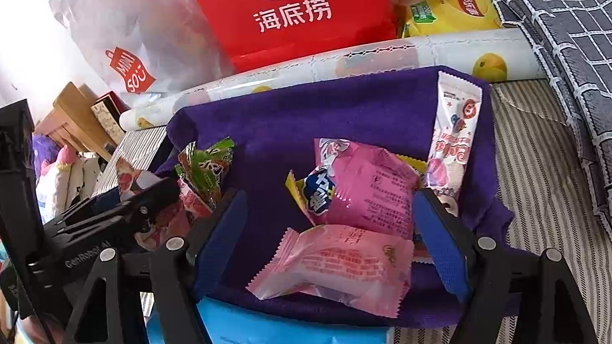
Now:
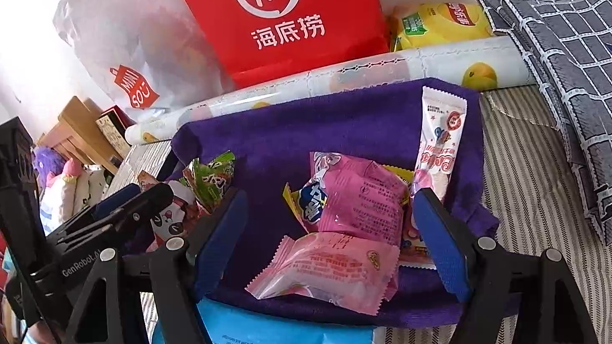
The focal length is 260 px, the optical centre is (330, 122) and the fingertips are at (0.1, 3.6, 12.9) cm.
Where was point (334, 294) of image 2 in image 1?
[346, 293]
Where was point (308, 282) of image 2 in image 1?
[317, 280]
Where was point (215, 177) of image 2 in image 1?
[212, 163]
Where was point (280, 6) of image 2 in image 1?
out of view
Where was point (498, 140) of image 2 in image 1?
[508, 133]
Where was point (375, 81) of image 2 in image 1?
[383, 67]
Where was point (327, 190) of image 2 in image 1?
[336, 179]
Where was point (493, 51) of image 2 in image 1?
[504, 42]
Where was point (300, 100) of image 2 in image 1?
[303, 85]
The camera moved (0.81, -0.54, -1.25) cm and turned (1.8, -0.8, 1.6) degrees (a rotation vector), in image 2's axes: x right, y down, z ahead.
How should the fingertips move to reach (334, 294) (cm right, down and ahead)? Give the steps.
In image 1: (346, 293)
Lens distortion: too large to triangulate
Depth: about 10.5 cm
Right of the camera: about 0.2 cm
Down from the camera: about 8.2 cm
From the fingertips = (right, down, depth) - fingertips = (0.2, 8.2, 10.5) - (0.1, 3.6, 12.9) = (0.1, 4.6, -2.4) cm
Between the fingers? no
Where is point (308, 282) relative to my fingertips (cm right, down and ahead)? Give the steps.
In image 1: (317, 280)
Lens distortion: too large to triangulate
Depth: about 10.9 cm
Right of the camera: about -1.1 cm
Down from the camera: about 7.8 cm
From the fingertips = (right, down, depth) - fingertips = (-1.1, 7.8, 10.9) - (0.1, 3.6, 12.9) = (-1.2, 4.2, -2.0) cm
Between the fingers? no
